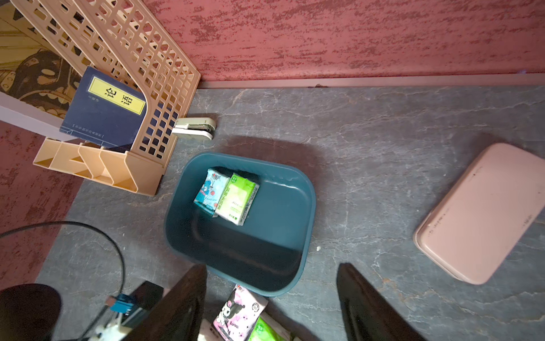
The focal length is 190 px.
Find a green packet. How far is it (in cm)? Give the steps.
Position in the image: (241, 189)
Edge pixels: (222, 192), (250, 205)
Apparent size = sqrt((250 - 222)^2 + (205 - 192)^2) = 31 px
Actual size: about 5.4 cm
Distance = focal length * actual size / apparent size = 190 * 5.4 / 31 = 33.1 cm
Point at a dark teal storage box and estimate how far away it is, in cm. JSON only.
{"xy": [256, 253], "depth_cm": 32.3}
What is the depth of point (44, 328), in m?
0.164
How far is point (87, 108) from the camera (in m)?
0.374
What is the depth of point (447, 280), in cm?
24.0
